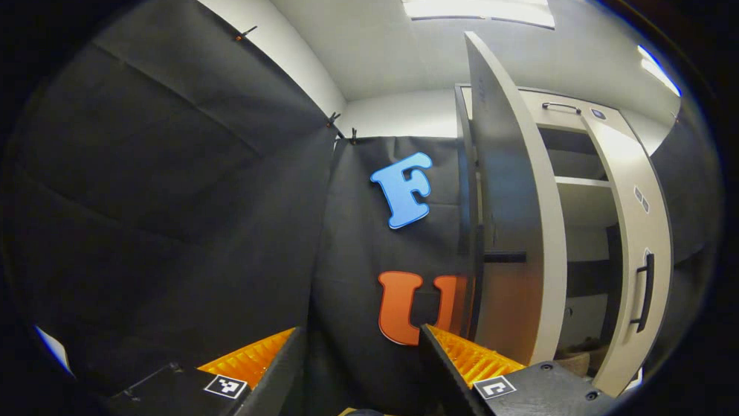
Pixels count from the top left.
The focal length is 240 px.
1. Hey, which is nearer the camera, the surface at [343, 157] or the surface at [424, 269]?
the surface at [424, 269]
2. What's the distance from my viewpoint to the surface at [383, 95]? In cm, please. No need to be exact. Write numbers in words.
two hundred twelve centimetres
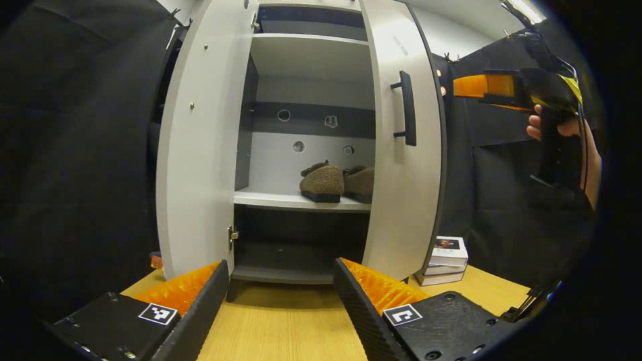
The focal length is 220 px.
3. Hey, which is nearer the camera, the surface at [408, 46] or the surface at [301, 42]?
the surface at [408, 46]
4. What's the distance from my viewpoint to the shoe cabinet at [307, 54]? In cm, please. No need to be exact. Write numbers in words.
fifty-three centimetres
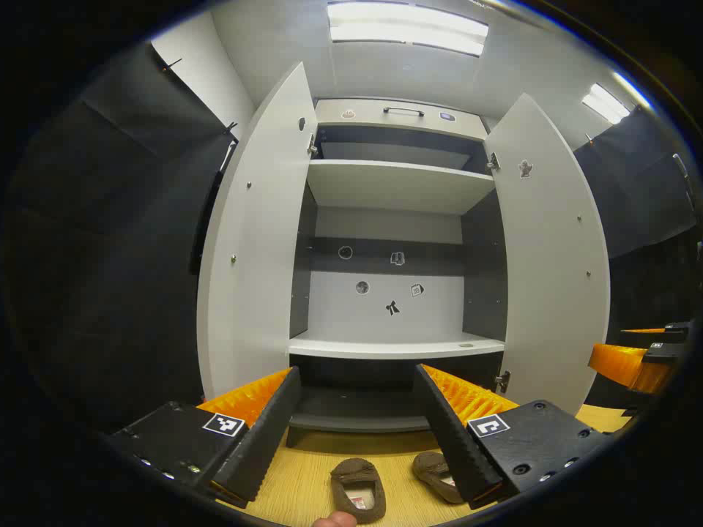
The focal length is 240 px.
5. Hey, which is nearer the camera, the surface at [214, 326] or the surface at [444, 136]?
the surface at [214, 326]
6. What's the distance from my viewpoint to the surface at [361, 416]? In cm, please. No need to be exact. Write numbers in words.
forty-four centimetres
